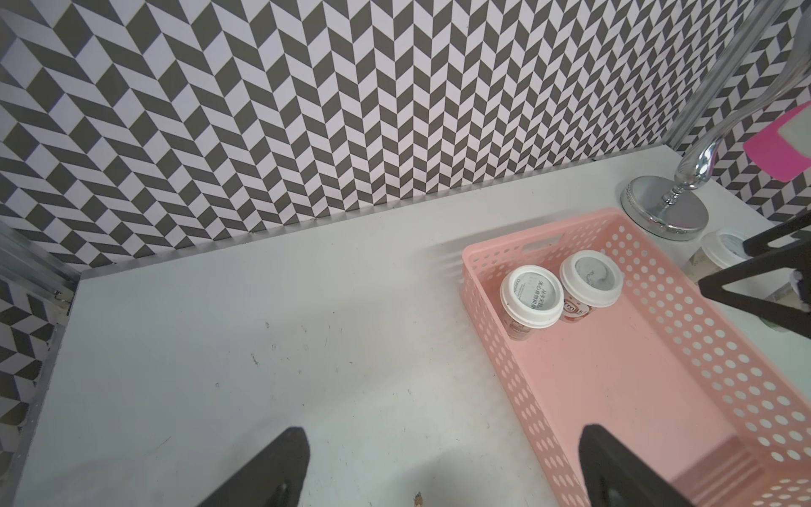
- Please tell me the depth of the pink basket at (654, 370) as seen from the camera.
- around 36.5cm
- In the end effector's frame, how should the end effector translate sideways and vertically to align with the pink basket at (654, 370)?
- right: 29.2cm, then down: 18.5cm
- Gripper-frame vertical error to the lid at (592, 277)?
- down: 8.1cm
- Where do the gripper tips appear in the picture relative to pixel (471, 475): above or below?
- above
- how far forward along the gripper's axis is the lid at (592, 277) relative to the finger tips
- around 25.2cm
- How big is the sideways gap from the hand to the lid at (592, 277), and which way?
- right: 20.7cm
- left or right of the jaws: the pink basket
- right
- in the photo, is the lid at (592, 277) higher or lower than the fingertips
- higher
